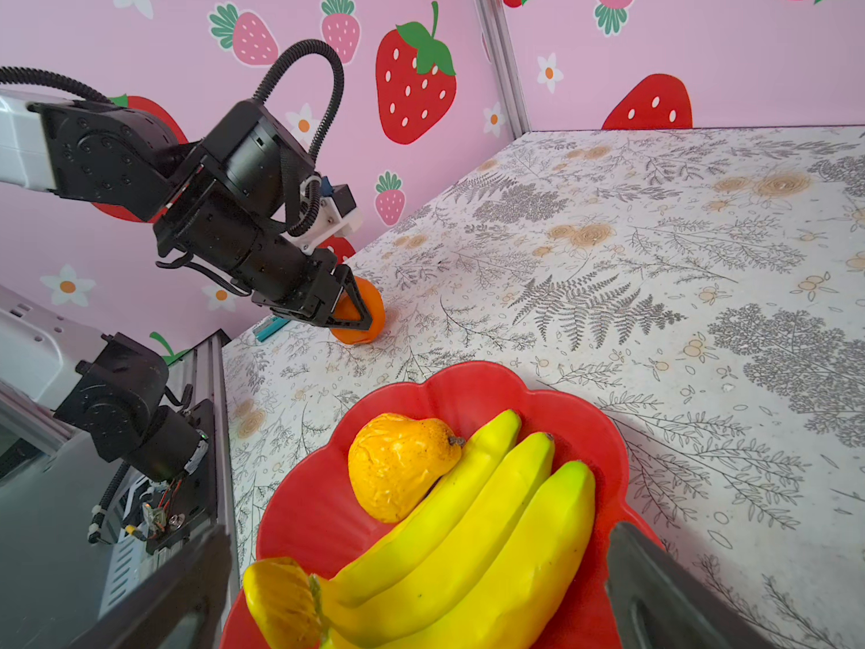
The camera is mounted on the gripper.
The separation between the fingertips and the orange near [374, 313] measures 36.6 centimetres.
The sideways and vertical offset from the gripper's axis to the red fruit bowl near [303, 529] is 8.5 centimetres left and 15.9 centimetres down.
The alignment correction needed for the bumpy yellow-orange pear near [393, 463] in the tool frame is 1.8 centimetres left and 9.6 centimetres down.
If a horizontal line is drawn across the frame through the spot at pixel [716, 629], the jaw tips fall above it.
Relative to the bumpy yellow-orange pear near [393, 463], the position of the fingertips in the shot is lower.
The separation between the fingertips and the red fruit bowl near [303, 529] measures 22.1 centimetres.
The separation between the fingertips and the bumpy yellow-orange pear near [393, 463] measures 15.8 centimetres.
